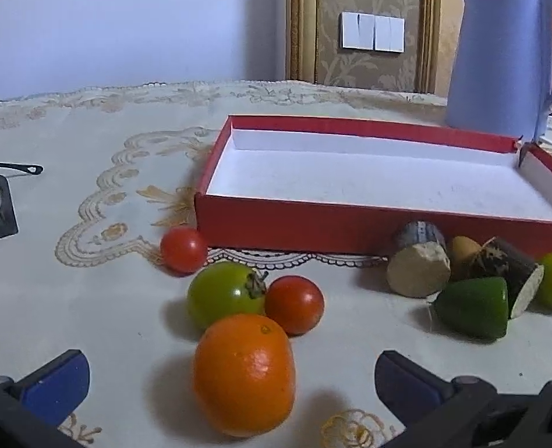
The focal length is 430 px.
**Question:** Estimate, in the real 3D scene, the distance from the red tomato at pixel (293, 304) to the worktop at pixel (71, 288). (in cm) Leave out the unit.
**Answer:** 12.5

**Question:** Of the smaller cherry tomato at pixel (183, 250) and the red tomato at pixel (293, 304), which has the smaller depth?
**Answer:** red tomato

**Question:** Of the point at (220, 142) and the worktop at pixel (71, 288), which lies nearer to the camera?
**Answer:** worktop at pixel (71, 288)

**Question:** What's the camera depth reading for the red box at pixel (362, 235)? (in cm) Leave out the unit.
**Answer:** 25.4

**Question:** Checking: how far is the green tomato at pixel (225, 294) from the red box at pixel (362, 235)? (in cm) Leave out the unit.
**Answer:** 10.4

**Question:** Does the green tomato at pixel (225, 294) or the orange at pixel (244, 375) sit farther from the camera?
**Answer:** green tomato

**Question:** Measure how much further back the point at (381, 319) is relative to the point at (167, 418). (in cm) Leave out the unit.
**Answer:** 6.1

